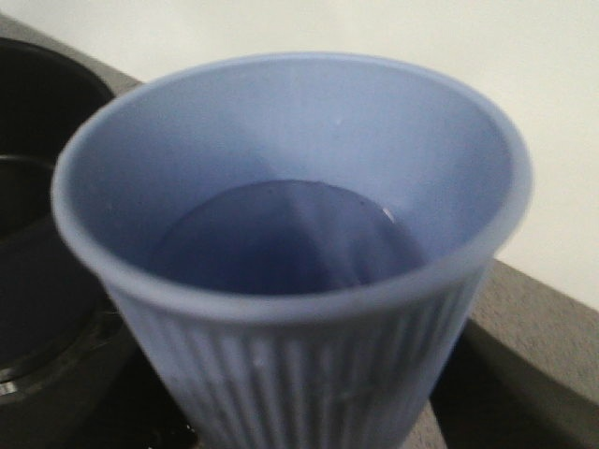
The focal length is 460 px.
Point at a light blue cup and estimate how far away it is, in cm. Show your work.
Position in the image: (333, 369)
Edge pixels: (73, 251), (494, 251)
Size in pixels = 494 - 73 = 421 px
Real size: about 6.0 cm
Depth = focal length * real size / size in pixels = 460 * 6.0 / 421 = 6.6 cm
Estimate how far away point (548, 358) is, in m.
0.351
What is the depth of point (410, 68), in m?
0.113
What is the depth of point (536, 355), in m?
0.351
